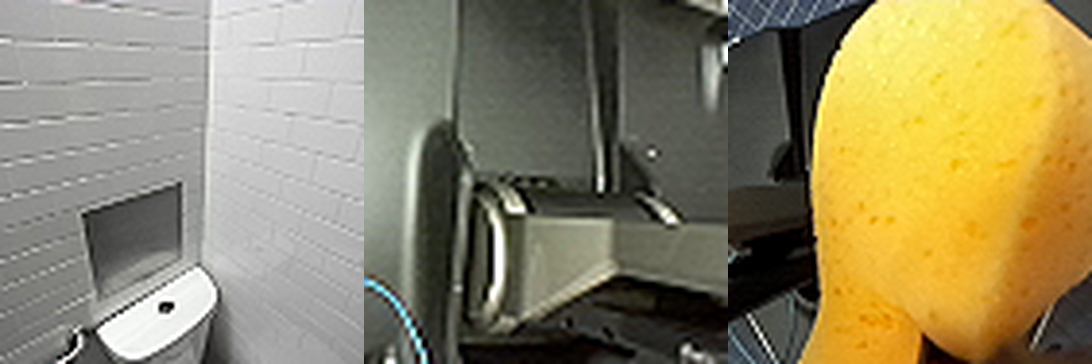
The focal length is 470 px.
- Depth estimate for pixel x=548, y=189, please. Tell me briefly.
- 399 mm.
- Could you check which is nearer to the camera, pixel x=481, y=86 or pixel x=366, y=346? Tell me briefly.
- Pretty sure it's pixel x=366, y=346.
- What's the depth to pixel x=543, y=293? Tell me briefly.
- Looks like 303 mm.
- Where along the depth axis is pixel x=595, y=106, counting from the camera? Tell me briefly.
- It's roughly 544 mm from the lens.
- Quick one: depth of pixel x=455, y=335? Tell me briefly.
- That's 370 mm.
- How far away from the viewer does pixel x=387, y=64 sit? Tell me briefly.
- I'd say 396 mm.
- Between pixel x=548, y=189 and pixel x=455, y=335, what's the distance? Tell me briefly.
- I get 142 mm.
